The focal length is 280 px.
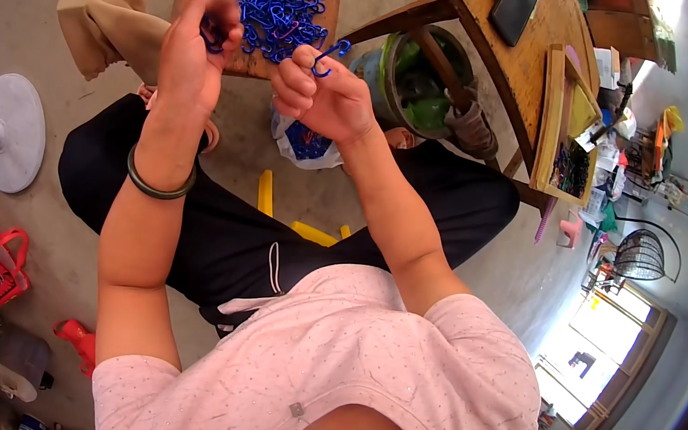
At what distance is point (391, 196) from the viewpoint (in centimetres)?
35.2

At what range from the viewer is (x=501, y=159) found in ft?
4.250

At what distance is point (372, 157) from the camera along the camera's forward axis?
33.6cm

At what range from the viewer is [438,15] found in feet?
1.220

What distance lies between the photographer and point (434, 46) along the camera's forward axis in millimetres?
476

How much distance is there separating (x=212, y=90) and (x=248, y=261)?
25.7cm

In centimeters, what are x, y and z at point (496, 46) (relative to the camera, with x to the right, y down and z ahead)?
(25.4, -25.4, 34.3)

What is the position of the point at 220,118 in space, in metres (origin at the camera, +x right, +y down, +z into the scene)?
(-0.322, -0.254, 0.663)

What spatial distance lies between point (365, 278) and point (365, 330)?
18.4 centimetres

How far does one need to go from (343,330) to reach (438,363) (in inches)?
3.72

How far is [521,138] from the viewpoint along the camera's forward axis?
47.5 centimetres

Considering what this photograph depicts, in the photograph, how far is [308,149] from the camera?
0.775m

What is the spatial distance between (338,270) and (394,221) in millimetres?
114

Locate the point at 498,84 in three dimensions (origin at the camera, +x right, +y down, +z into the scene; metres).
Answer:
(0.283, -0.217, 0.407)

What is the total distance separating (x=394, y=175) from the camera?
0.350 m

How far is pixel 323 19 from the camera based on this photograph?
0.408 metres

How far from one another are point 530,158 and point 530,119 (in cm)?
8.5
